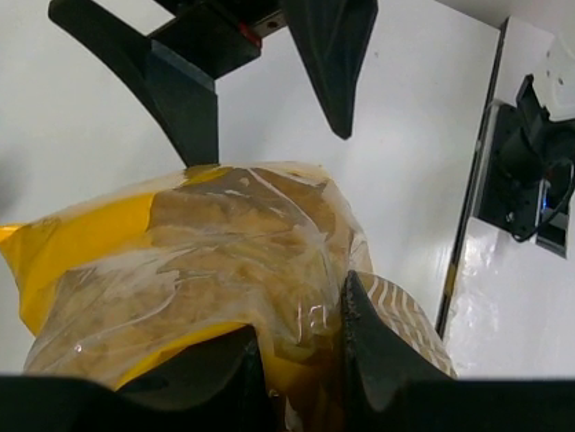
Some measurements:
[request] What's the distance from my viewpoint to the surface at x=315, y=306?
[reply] around 127 mm
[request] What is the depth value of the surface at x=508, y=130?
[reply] around 688 mm
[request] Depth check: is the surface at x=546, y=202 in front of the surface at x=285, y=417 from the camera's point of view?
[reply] no
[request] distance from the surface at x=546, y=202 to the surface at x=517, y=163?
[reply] around 69 mm
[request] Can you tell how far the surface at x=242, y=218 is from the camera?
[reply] around 150 mm
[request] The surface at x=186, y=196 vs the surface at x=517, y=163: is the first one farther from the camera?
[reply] no
